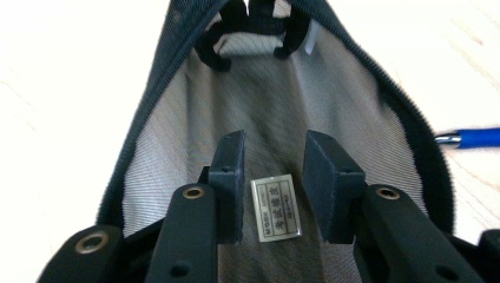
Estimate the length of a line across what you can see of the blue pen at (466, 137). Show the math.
True span ≈ 1.1 cm
Edge pixels: (466, 128), (467, 147)
Span in the image = √((467 − 466)² + (147 − 128)²) = 19 px
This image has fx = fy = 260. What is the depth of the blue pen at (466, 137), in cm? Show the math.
Depth = focal length × true span / span in the image = 260 × 1.1 / 19 = 15.1 cm
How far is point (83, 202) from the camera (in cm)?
15.0
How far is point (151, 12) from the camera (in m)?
0.183
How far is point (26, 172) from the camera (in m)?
0.156
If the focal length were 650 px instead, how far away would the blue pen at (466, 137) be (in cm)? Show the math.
Depth = focal length × true span / span in the image = 650 × 1.1 / 19 = 37.6 cm
